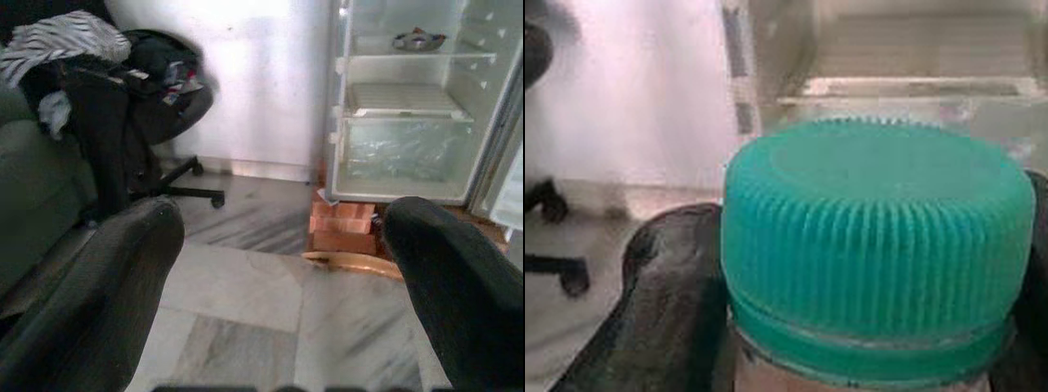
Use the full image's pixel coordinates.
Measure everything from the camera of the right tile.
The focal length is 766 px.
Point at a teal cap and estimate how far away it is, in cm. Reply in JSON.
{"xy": [876, 242], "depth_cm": 6.2}
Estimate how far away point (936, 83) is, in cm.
93.1
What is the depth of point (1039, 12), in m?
1.08
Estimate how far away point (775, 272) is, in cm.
6.6
